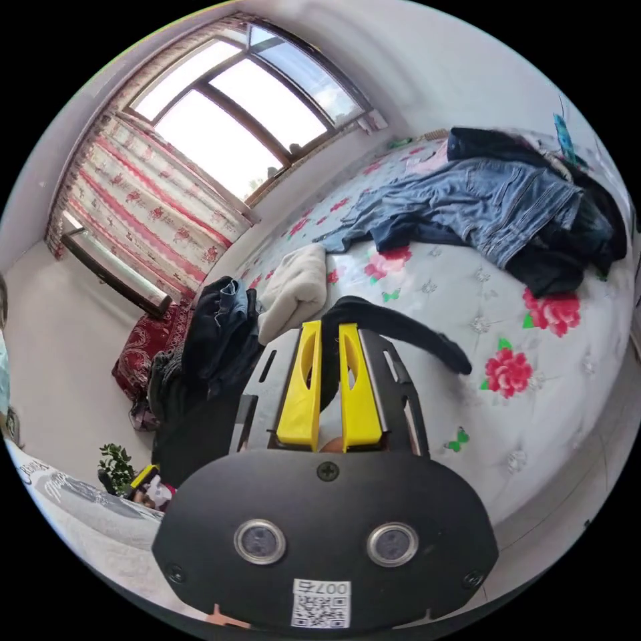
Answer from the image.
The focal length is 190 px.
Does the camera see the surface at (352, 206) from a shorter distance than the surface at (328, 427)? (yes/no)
no

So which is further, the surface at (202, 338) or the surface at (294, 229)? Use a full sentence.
Between the surface at (202, 338) and the surface at (294, 229), the greater distance from the camera belongs to the surface at (294, 229).

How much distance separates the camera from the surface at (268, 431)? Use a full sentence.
The surface at (268, 431) is at a depth of 0.061m.

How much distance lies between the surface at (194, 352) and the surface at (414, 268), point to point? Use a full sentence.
The straight-line distance between the surface at (194, 352) and the surface at (414, 268) is 0.696m.

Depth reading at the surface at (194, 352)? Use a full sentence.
The estimated depth of the surface at (194, 352) from the camera is 0.523m.

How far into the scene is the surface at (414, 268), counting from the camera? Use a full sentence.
Relative to the camera, the surface at (414, 268) sits at a depth of 0.429m.

